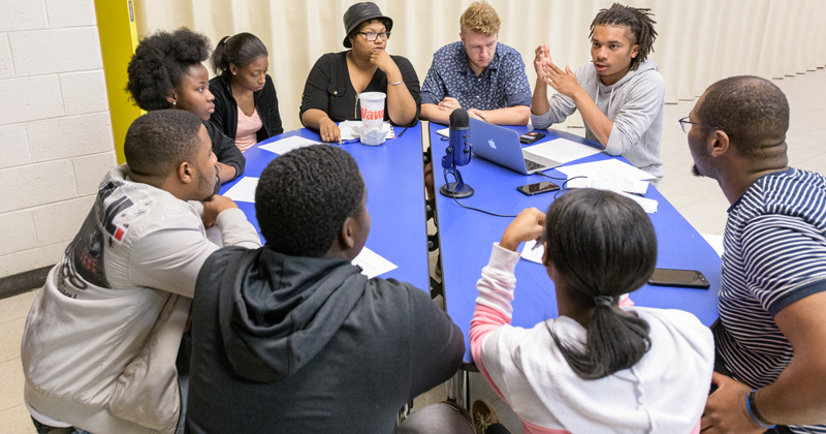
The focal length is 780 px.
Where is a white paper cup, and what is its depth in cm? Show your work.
Location: (372, 117)
Opposite edges: (372, 92), (372, 144)
Size in the image = 144 - 92 = 52 px
Physical size: about 19.2 cm
Depth = focal length * physical size / size in the image = 780 * 19.2 / 52 = 288.0 cm
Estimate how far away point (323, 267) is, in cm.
148.0
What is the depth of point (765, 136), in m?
1.838
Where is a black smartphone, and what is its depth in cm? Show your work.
Location: (678, 278)
Opposite edges: (652, 276), (707, 280)
Size in the image = sqrt((707 - 652)^2 + (280 - 276)^2) = 55 px
Physical size: about 14.1 cm
Depth = focal length * physical size / size in the image = 780 * 14.1 / 55 = 200.0 cm
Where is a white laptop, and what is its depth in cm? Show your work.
Location: (506, 149)
Opposite edges: (471, 130), (546, 169)
Size in the image = sqrt((546 - 471)^2 + (169 - 130)^2) = 85 px
Physical size: about 29.0 cm
Depth = focal length * physical size / size in the image = 780 * 29.0 / 85 = 266.1 cm
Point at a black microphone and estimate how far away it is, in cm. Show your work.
Location: (457, 155)
Opposite edges: (454, 196), (461, 109)
Size in the image = sqrt((461 - 454)^2 + (196 - 109)^2) = 87 px
Physical size: about 27.6 cm
Depth = focal length * physical size / size in the image = 780 * 27.6 / 87 = 247.4 cm
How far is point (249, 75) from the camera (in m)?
2.985
